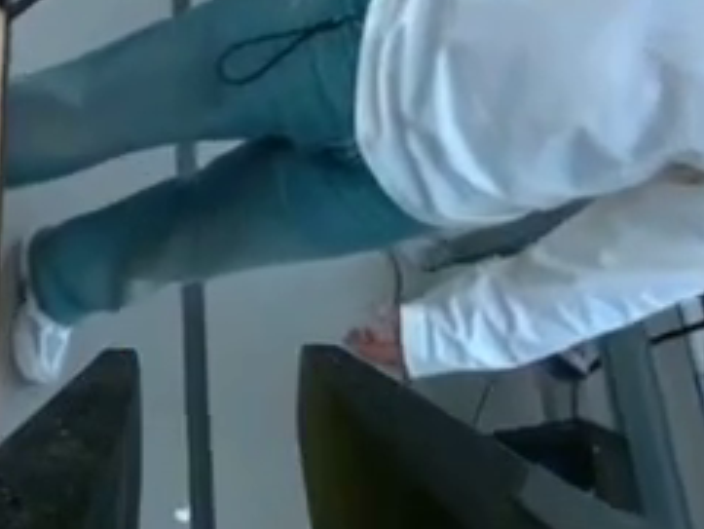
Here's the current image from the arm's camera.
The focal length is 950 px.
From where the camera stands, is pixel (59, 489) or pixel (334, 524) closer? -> pixel (59, 489)
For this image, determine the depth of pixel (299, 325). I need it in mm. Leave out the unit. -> 2299
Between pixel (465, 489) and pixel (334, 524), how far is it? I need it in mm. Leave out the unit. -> 23
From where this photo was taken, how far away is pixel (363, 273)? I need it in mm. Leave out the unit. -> 2590
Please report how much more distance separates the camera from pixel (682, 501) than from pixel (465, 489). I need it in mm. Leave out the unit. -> 2233
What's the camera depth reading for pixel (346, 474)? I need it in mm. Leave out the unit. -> 91
